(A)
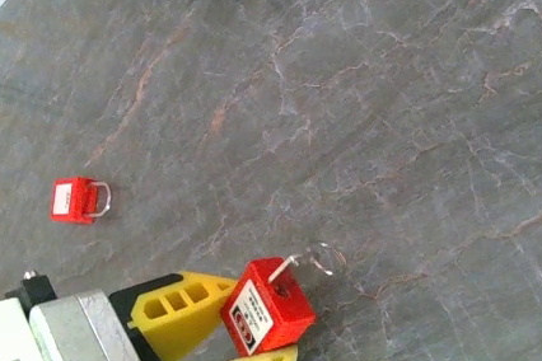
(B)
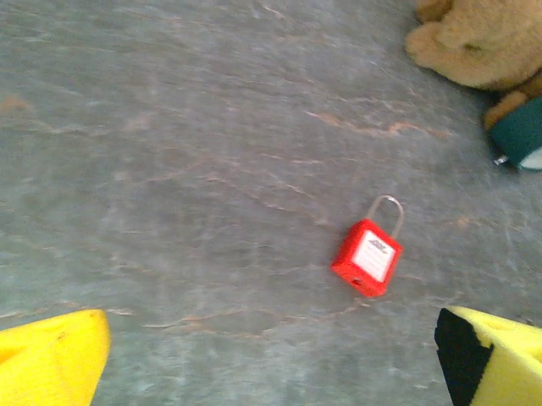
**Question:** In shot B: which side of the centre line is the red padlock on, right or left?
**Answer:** right

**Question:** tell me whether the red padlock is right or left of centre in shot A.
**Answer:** left

